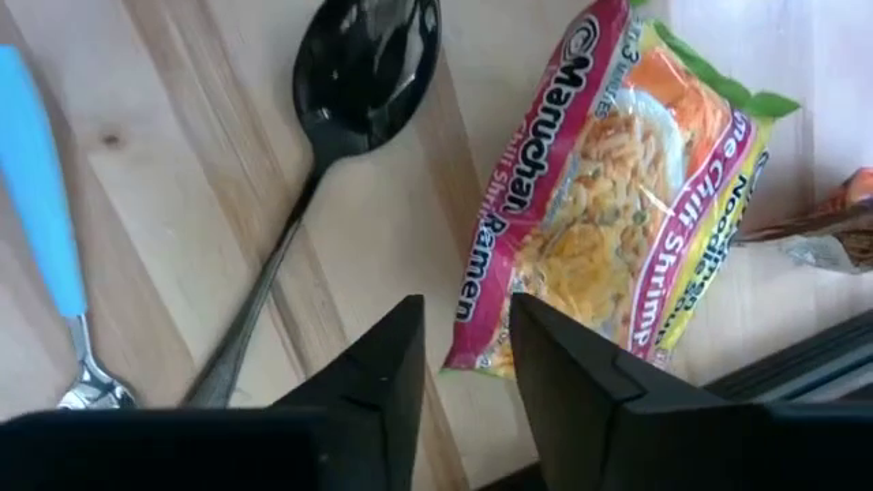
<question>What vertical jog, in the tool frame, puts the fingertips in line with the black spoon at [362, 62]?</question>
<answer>Up by 6.0 cm</answer>
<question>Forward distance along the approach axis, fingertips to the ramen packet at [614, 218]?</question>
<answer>4.0 cm</answer>
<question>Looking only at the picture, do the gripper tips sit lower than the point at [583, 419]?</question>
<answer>No</answer>
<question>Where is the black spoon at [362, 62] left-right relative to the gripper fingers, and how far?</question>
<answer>Left by 3.6 cm</answer>
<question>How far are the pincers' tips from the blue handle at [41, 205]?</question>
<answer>14.6 cm</answer>
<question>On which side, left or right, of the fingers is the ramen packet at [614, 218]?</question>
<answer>Right</answer>
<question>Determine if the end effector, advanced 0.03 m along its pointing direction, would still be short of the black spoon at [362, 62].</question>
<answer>Yes</answer>
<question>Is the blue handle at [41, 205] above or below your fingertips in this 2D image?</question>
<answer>Above</answer>
